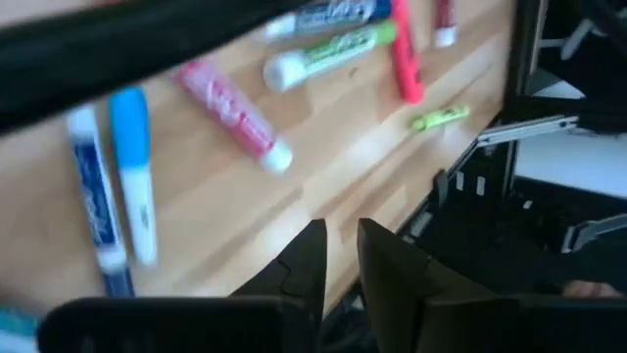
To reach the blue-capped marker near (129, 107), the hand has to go left.
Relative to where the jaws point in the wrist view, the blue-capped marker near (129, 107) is 4 centimetres up.
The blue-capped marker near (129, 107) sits 13 centimetres from the camera.
